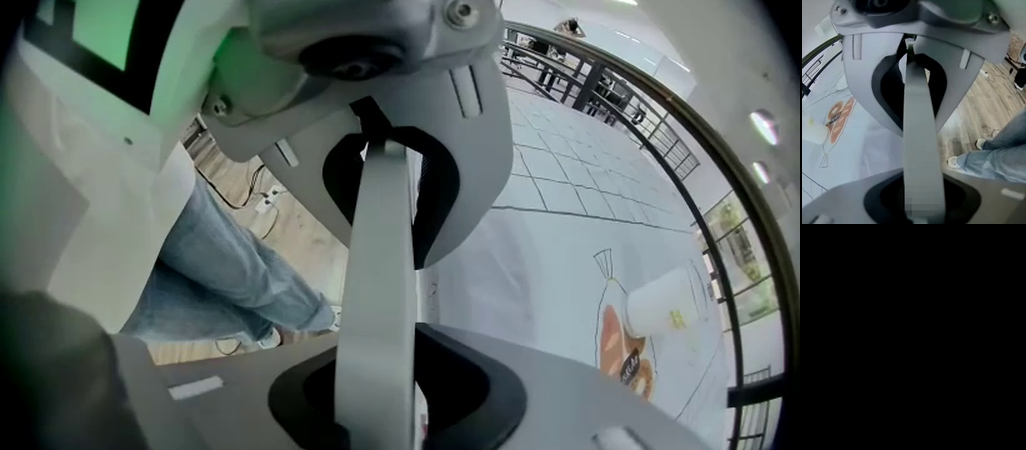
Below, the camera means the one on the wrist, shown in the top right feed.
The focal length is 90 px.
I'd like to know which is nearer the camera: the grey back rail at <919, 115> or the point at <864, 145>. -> grey back rail at <919, 115>
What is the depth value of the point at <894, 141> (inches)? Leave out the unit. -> 5
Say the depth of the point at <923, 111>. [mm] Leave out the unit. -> 55
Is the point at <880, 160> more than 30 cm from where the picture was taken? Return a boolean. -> false
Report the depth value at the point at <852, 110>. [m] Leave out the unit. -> 0.19
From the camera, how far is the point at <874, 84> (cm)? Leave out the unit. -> 7
